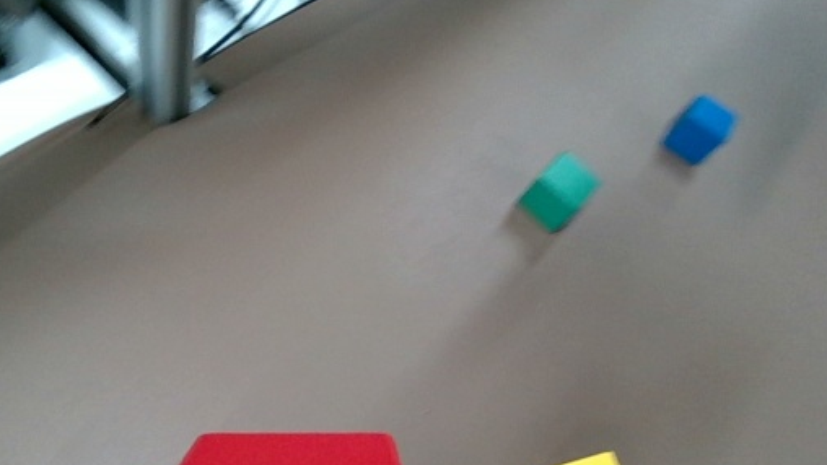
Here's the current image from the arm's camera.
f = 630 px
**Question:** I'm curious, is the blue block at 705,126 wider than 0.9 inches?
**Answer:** Yes

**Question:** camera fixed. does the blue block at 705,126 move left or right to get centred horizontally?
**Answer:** left

